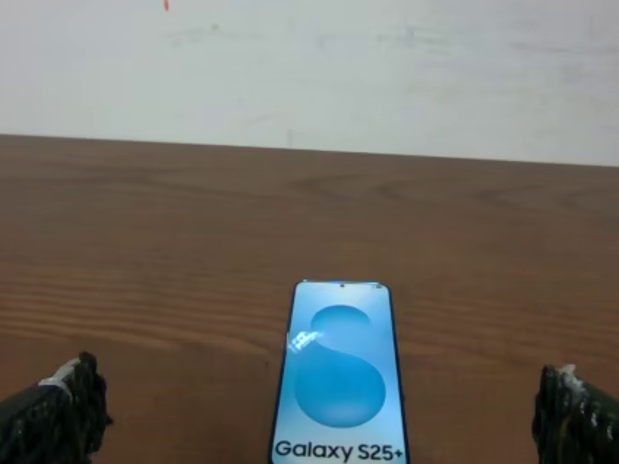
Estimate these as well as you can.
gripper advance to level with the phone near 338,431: 11.6 centimeters
